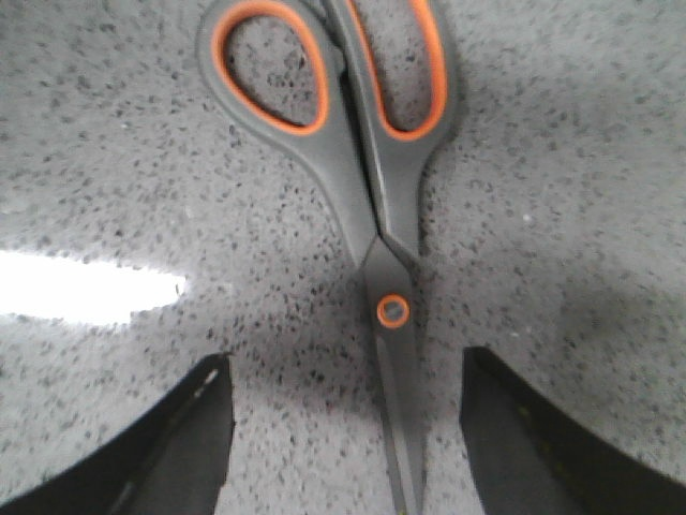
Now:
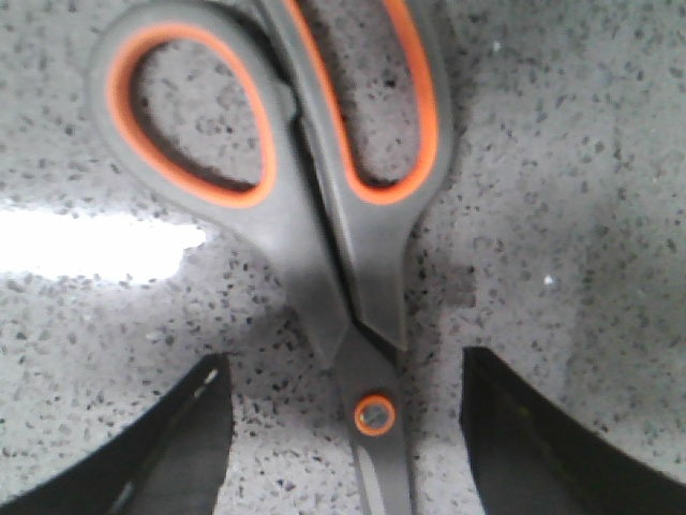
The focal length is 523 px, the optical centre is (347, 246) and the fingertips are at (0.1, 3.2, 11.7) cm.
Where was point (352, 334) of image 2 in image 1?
[377, 243]
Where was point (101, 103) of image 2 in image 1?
[206, 50]
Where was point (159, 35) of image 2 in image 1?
[247, 9]
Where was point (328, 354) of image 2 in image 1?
[359, 258]
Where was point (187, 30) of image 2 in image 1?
[270, 6]
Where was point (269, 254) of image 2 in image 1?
[318, 173]
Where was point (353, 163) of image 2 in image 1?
[383, 108]
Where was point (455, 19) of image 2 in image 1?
[457, 17]
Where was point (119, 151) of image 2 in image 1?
[215, 87]
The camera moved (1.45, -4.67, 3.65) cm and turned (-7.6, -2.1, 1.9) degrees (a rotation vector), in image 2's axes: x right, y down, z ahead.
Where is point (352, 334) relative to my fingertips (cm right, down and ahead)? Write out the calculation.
Match in image 1: (377, 243)
Lens distortion: small
With the camera's turn undone = (377, 243) rotated by (7.6, 2.1, -1.9) degrees = (395, 172)
Shift in y = 172 - 334 = -162 px
Pixels from centre = 172 - 246 = -74 px
Depth = (focal length · move down - pixels from centre · move ahead) / shift = (523 · (-4.67) - (-74) · 3.65) / (-162) = (-2442.41 - (-270.1)) / (-162) = -2172.31 / (-162) = 13.4 cm
Right of the camera = (x - centre x) · depth / focal length = (352 - 347) · 13.4 / 523 = 0.1 cm
Down from the camera = (y - centre y) · depth / focal length = (334 - 246) · 13.4 / 523 = 2.3 cm
Offset = (right, down, depth) - fingertips = (0.1, 2.3, 13.4) - (0.1, 3.2, 11.7) = (0.0, -0.9, 1.7) cm
If I closed now, would that point be between the fingertips? no
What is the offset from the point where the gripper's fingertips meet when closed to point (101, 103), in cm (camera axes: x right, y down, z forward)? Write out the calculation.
Match in image 1: (206, 50)
Lens distortion: small
With the camera's turn undone = (206, 50) rotated by (7.6, 2.1, -1.9) degrees = (211, -26)
Shift in y = -26 - 103 = -129 px
Pixels from centre = -26 - 246 = -272 px
Depth = (focal length · move down - pixels from centre · move ahead) / shift = (523 · (-4.67) - (-272) · 3.65) / (-129) = (-2442.41 - (-992.8)) / (-129) = -1449.61 / (-129) = 11.2 cm
Right of the camera = (x - centre x) · depth / focal length = (101 - 347) · 11.2 / 523 = -5.3 cm
Down from the camera = (y - centre y) · depth / focal length = (103 - 246) · 11.2 / 523 = -3.1 cm
Offset = (right, down, depth) - fingertips = (-5.3, -3.1, 11.2) - (0.1, 3.2, 11.7) = (-5.4, -6.3, -0.5) cm
If I closed now, would that point be between the fingertips? no
